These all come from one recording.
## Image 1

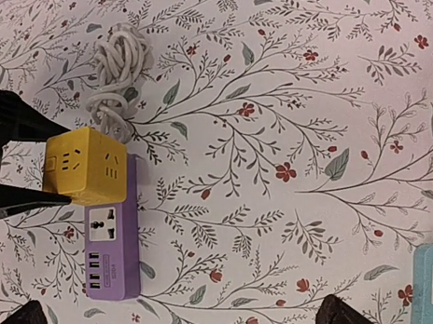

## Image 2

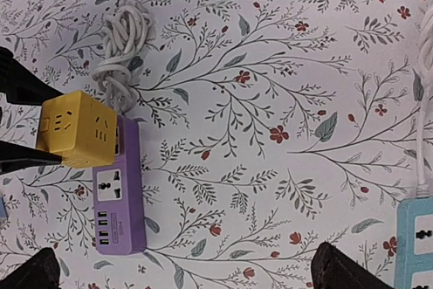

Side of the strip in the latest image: left.
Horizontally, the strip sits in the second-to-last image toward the left.
